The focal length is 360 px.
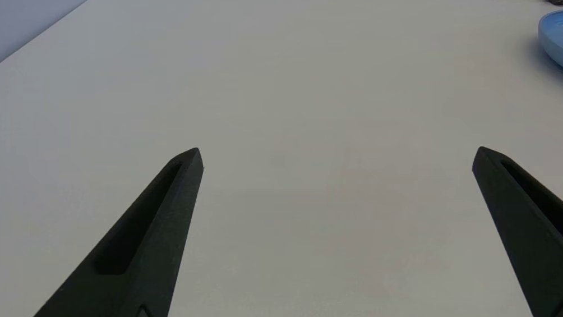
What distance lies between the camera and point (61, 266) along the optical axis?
0.208 meters

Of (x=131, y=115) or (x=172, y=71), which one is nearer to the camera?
(x=131, y=115)

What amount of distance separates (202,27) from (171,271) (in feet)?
1.437

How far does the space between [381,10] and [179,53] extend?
291 millimetres

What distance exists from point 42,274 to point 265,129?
17.4cm

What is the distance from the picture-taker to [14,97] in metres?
0.354

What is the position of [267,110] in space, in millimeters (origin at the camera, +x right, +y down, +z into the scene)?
(-12, -42, 323)

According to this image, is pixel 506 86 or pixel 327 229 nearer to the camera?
pixel 327 229

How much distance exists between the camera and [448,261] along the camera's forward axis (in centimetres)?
19.6

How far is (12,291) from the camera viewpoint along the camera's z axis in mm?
198

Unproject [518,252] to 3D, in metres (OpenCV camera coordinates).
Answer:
(0.062, 0.024, 0.088)

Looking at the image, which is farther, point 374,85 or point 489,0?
point 489,0

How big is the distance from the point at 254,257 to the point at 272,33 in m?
0.328

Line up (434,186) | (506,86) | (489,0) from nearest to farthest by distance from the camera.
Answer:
(434,186)
(506,86)
(489,0)

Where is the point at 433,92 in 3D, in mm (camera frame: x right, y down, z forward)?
(147, -64, 340)

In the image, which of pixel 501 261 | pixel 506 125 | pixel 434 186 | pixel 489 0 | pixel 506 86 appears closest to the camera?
pixel 501 261

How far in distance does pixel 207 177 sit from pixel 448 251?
0.165 meters

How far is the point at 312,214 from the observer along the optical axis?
229 mm

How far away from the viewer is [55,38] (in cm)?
45.8

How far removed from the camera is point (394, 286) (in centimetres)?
18.6

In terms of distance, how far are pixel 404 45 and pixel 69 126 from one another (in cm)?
35.5

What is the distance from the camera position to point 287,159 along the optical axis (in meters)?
0.271

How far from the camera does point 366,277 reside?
0.192m
